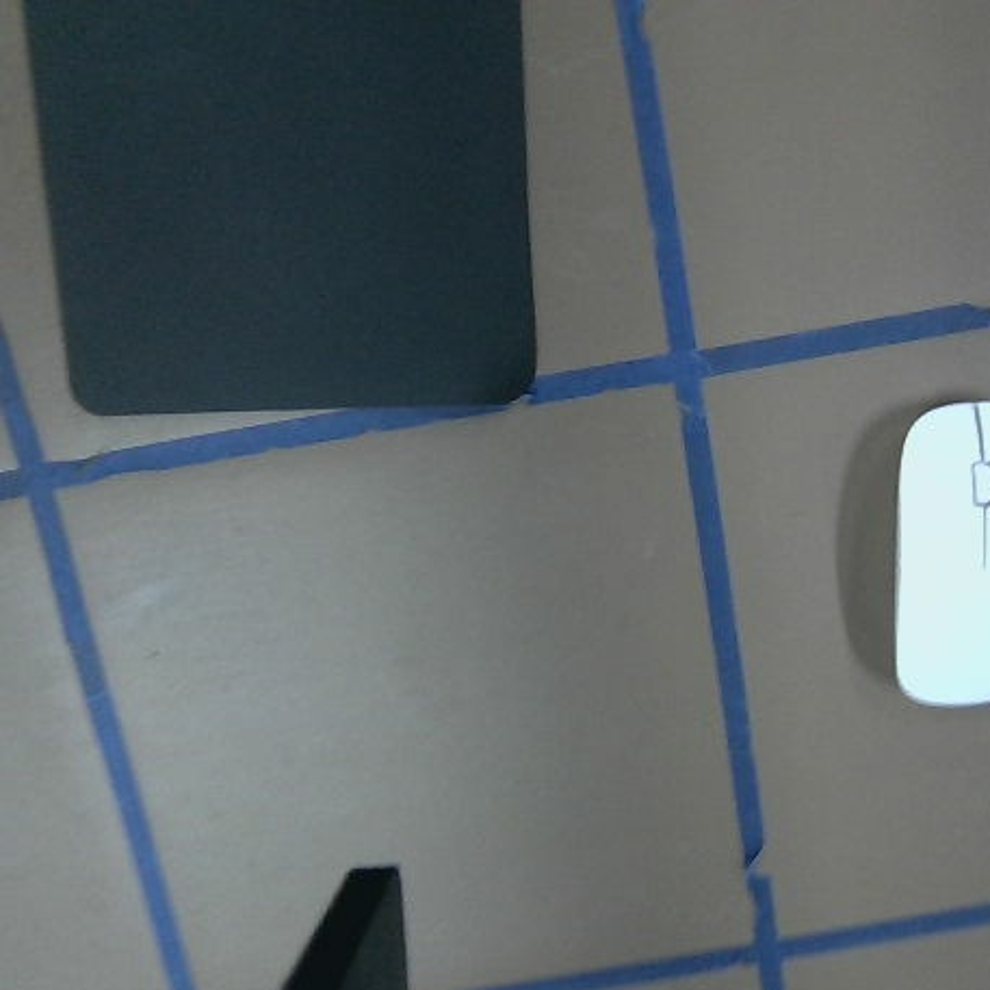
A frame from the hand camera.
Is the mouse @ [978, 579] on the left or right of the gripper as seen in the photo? Easy: right.
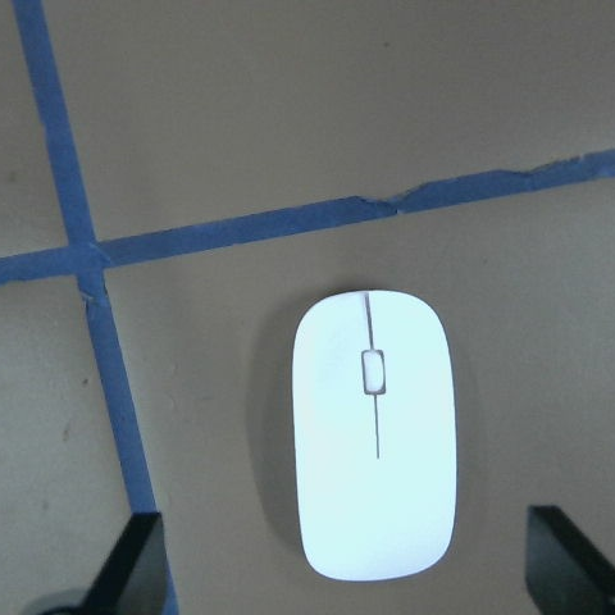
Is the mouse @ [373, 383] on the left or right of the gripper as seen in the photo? Easy: right.
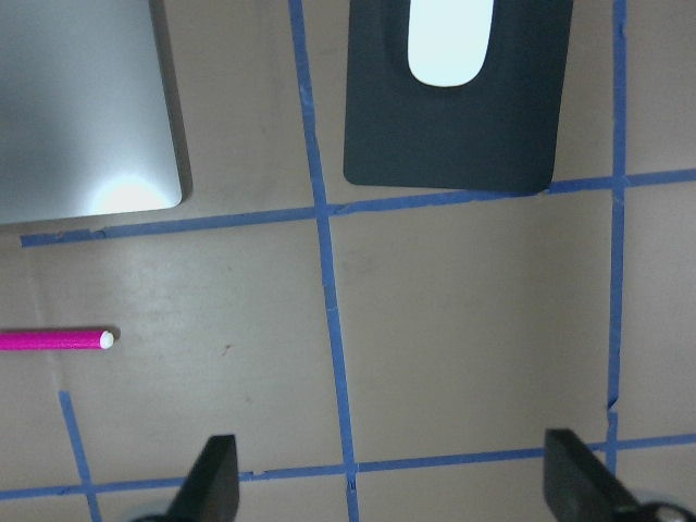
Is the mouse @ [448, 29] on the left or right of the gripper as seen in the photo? Easy: right.
